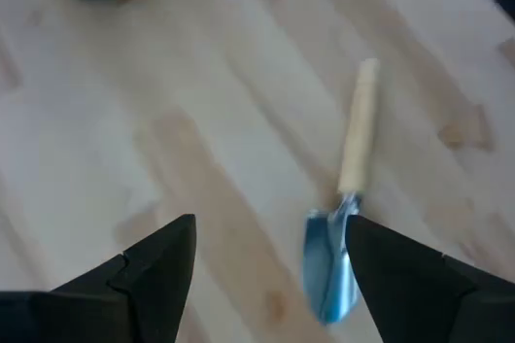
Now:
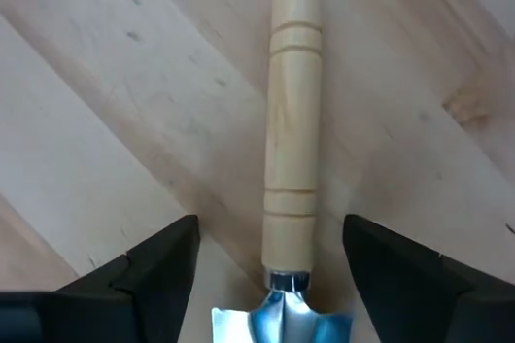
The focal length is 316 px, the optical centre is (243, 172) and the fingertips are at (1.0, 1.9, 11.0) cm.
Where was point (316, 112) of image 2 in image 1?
[373, 124]
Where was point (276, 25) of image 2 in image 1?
[357, 84]
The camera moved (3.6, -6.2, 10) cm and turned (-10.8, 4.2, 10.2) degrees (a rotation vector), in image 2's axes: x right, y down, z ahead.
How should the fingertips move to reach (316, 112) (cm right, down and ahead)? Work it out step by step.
Same point in image 1: (373, 124)
Lens distortion: small
With the camera's turn undone = (373, 124) rotated by (10.8, -4.2, -10.2) degrees = (337, 42)
Parallax in y = 42 − 112 = -70 px
Pixels from centre = 42 − 172 = -130 px
Depth = (focal length × move down − pixels from centre × move ahead) ÷ parallax = (316 × (-6.2) − (-130) × 10) ÷ (-70) = (-1959.2 − (-1300)) ÷ (-70) = -659.2 ÷ (-70) = 9.4 cm
Right of the camera = (x − centre x) × depth ÷ focal length = (316 − 243) × 9.4 ÷ 316 = 2.2 cm
Down from the camera = (y − centre y) × depth ÷ focal length = (112 − 172) × 9.4 ÷ 316 = -1.8 cm
From the fingertips = (right, down, depth) − fingertips = (2.2, -1.8, 9.4) − (1.0, 1.9, 11.0) = (1.2, -3.7, -1.6) cm
If I closed now, would that point be between the fingertips? no
